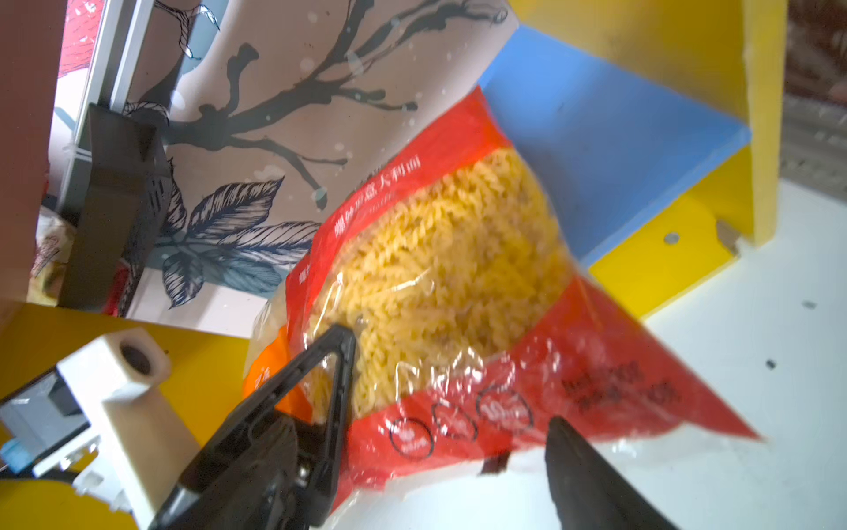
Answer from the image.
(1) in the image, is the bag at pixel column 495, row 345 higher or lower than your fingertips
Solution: In the image, the bag at pixel column 495, row 345 appears higher than the fingertips.
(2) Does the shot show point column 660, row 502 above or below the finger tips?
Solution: Point column 660, row 502 appears below the finger tips in the shot.
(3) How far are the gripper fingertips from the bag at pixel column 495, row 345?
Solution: The gap is 5.2 centimetres.
